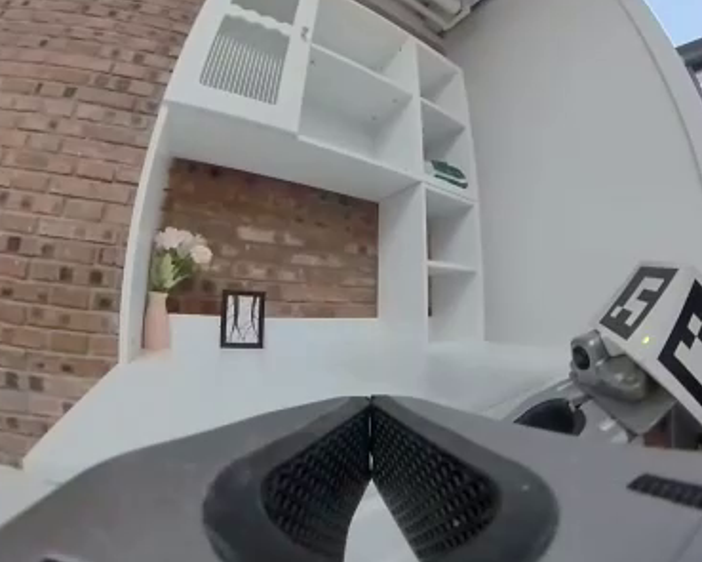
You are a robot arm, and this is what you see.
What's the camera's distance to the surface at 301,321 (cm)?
Its depth is about 89.1 cm.
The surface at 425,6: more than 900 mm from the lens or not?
yes
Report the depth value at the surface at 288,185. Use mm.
Its depth is about 992 mm.
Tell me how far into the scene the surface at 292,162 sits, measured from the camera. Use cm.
Roughly 79.2 cm.
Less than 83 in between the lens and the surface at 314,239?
yes
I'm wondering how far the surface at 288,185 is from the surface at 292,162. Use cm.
The distance is about 20.6 cm.
